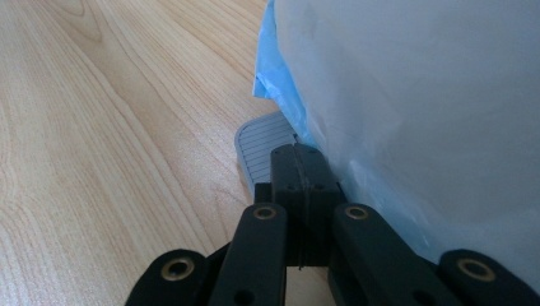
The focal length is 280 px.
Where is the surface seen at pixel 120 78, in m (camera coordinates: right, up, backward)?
(-0.090, 0.045, -0.166)

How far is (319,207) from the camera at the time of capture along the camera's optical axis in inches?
3.05

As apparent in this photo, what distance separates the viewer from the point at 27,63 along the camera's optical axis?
16.9 cm

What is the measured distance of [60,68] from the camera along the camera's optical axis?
0.550ft

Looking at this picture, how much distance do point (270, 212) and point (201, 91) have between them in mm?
112

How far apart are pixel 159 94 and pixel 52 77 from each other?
0.218ft

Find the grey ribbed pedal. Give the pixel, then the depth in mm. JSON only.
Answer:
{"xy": [260, 153], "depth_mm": 121}

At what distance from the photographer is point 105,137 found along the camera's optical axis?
0.139 m

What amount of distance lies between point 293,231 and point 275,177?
1.7 centimetres

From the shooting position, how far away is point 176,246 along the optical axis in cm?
10.9

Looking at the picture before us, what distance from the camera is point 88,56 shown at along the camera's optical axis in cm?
17.6

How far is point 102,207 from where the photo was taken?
0.384ft

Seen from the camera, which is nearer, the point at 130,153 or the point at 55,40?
the point at 130,153

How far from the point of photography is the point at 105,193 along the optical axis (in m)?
0.121

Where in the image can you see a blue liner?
(271, 70)

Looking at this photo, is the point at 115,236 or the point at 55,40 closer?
the point at 115,236

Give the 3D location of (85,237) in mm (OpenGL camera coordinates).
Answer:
(-73, -34, -109)

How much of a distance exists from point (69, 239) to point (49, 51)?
136mm

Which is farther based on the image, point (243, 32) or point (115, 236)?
point (243, 32)
